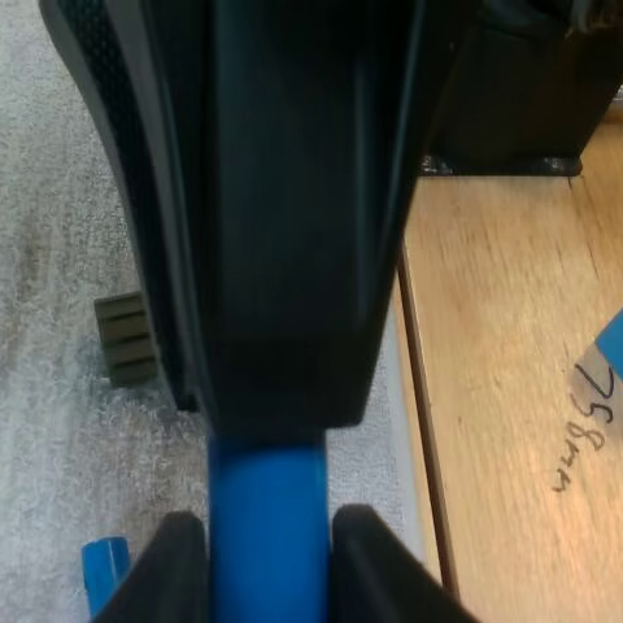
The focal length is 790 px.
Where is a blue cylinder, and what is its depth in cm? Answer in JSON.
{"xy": [268, 489], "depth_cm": 9.1}
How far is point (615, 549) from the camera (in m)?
0.327
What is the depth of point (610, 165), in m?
0.431
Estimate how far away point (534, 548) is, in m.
0.327
